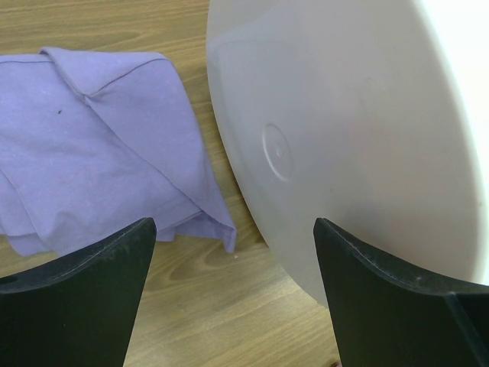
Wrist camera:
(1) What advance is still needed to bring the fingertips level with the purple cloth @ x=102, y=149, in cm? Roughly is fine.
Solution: 10 cm
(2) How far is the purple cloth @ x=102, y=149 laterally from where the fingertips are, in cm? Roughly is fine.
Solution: left by 11 cm
